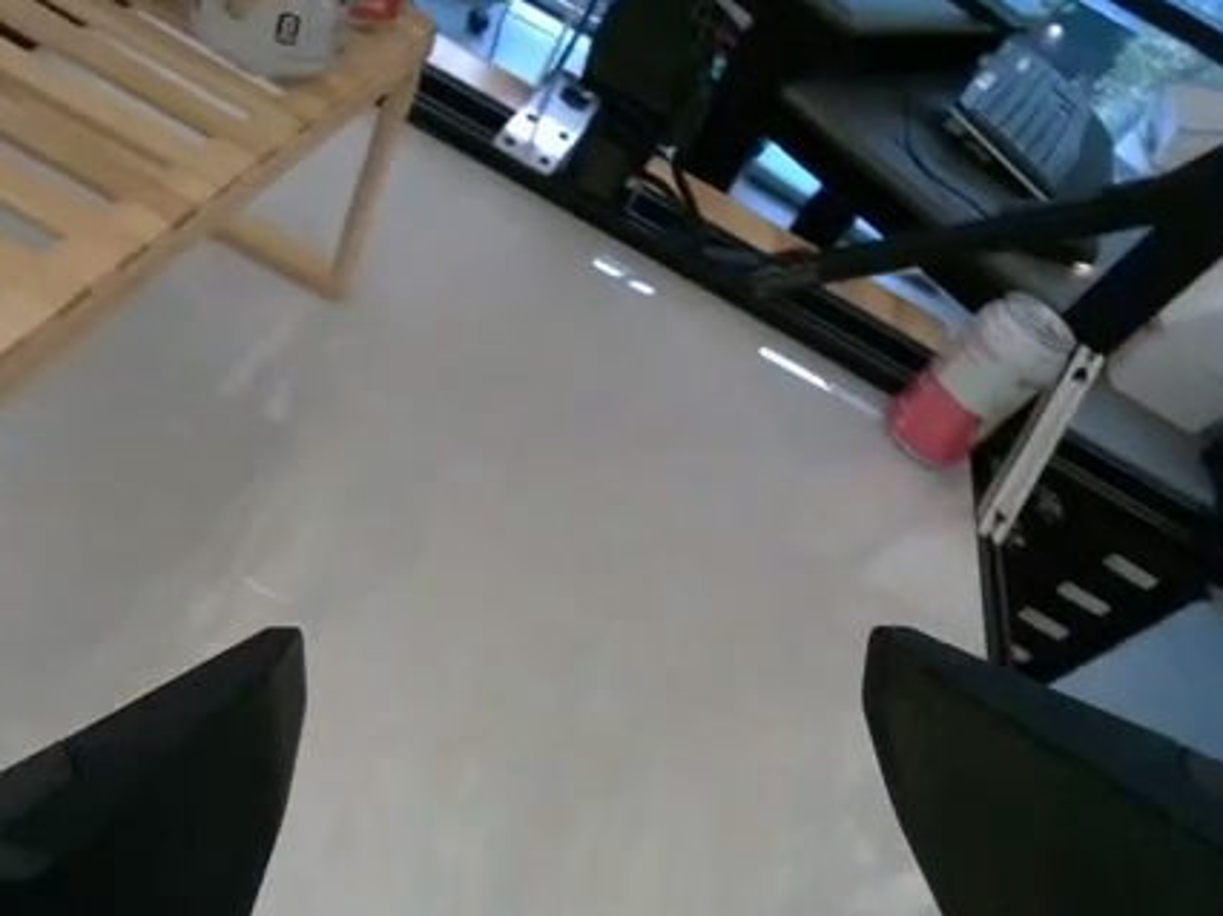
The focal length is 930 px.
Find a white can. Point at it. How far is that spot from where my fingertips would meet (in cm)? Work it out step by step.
Where the fingertips would meet: pixel (576, 666), depth: about 11.0 cm
White can: pixel (268, 18), depth: about 32.9 cm
Forward = object depth - fingertip depth = 32.9 - 11.0 = 21.9 cm
Right of the fingertips: about -8.9 cm
Down from the fingertips: about -19.2 cm
Total distance = sqrt(forward^2 + right^2 + down^2) = sqrt(21.9^2 + (-8.9)^2 + (-19.2)^2) = 30.5 cm
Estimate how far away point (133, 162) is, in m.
0.288
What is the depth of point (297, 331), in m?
0.523
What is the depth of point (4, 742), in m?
0.333
